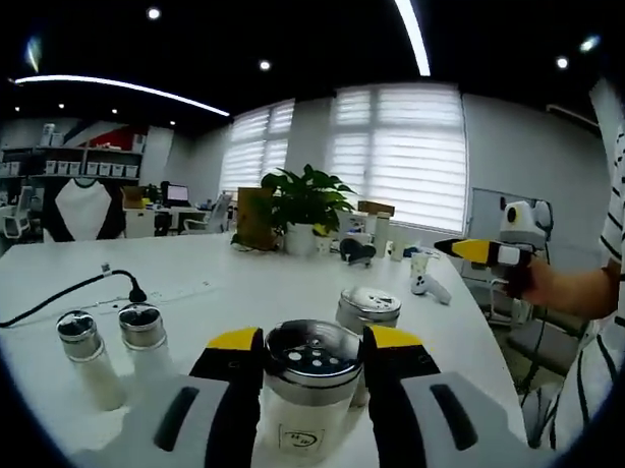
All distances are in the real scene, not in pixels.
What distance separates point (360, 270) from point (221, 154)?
417.7cm

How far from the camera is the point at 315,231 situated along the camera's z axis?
2.716 ft

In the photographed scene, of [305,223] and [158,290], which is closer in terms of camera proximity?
[158,290]

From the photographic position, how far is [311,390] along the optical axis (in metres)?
0.087

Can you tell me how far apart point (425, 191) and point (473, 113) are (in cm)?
114.7

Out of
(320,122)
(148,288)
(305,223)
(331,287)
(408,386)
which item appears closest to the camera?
(408,386)

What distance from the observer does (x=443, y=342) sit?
0.284m

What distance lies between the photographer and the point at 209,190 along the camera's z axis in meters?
4.117

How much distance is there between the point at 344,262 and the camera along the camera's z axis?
0.821 metres

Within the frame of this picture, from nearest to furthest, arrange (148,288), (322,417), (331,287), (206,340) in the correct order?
(322,417) < (206,340) < (148,288) < (331,287)

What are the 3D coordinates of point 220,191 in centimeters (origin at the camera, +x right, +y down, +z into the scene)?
(-182.5, -83.6, 390.6)

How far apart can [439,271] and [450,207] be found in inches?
56.35

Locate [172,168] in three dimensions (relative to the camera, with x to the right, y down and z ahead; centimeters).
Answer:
(-336.0, -157.2, 415.9)

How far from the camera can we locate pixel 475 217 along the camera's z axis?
1493 millimetres

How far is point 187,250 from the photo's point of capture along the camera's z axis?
2.188ft

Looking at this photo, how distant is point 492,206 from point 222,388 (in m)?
2.133

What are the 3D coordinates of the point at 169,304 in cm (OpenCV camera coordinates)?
(-25.4, 12.5, 30.2)

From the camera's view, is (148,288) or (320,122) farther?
(320,122)

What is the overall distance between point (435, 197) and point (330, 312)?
2082 millimetres

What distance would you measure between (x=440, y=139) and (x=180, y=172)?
5.322m

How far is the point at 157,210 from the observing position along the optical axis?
211.6 centimetres

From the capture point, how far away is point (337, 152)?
253.4 centimetres
